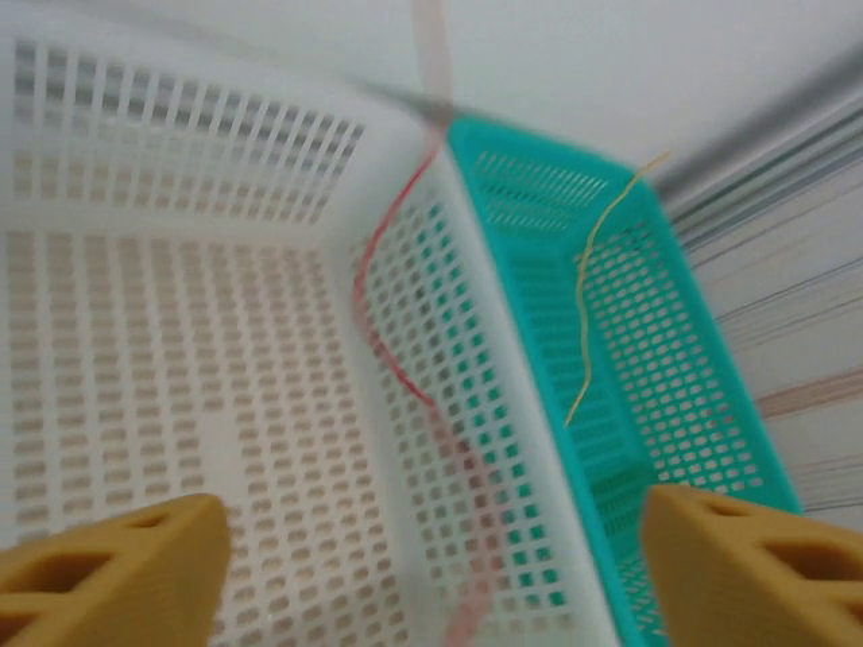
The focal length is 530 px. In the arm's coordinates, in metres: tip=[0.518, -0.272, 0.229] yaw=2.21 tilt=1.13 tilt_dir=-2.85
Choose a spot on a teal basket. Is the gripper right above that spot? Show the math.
Teal basket: at (666, 414)
Where the gripper would land: (163, 591)
Offset right in the image ≈ 0.382 m
Offset up in the image ≈ 0.161 m
Image right, in the arm's axes = (cos(yaw), sin(yaw)) = (cos(2.21), sin(2.21)) = (-0.597, 0.803)
Image up, in the arm's axes = (-sin(yaw), cos(yaw)) = (-0.803, -0.597)
Move = offset right × image right + offset up × image up = 0.382 × (-0.597, 0.803) + 0.161 × (-0.803, -0.597) = (-0.357, 0.211) m
New position = tip + move = (0.518, -0.272) + (-0.357, 0.211) = (0.161, -0.061) m
Distance to move = √((-0.357)² + 0.211²) = 0.415 m
Lined up (within 0.02 m)? 0.415 ≥ 0.02, so no
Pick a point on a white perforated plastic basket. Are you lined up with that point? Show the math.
White perforated plastic basket: at (196, 196)
Where the gripper would land: (163, 591)
Offset right in the image ≈ -0.039 m, after correcting for the viewing angle (in raw pixels, the point is right of the landing spot)
Offset up in the image ≈ 0.197 m
Image right, in the arm's axes = (cos(yaw), sin(yaw)) = (cos(2.21), sin(2.21)) = (-0.597, 0.803)
Image up, in the arm's axes = (-sin(yaw), cos(yaw)) = (-0.803, -0.597)
Move = offset right × image right + offset up × image up = -0.039 × (-0.597, 0.803) + 0.197 × (-0.803, -0.597) = (-0.135, -0.149) m
New position = tip + move = (0.518, -0.272) + (-0.135, -0.149) = (0.383, -0.421) m
Distance to move = √((-0.135)² + (-0.149)²) = 0.201 m
Lined up (within 0.02 m)? 0.201 ≥ 0.02, so no
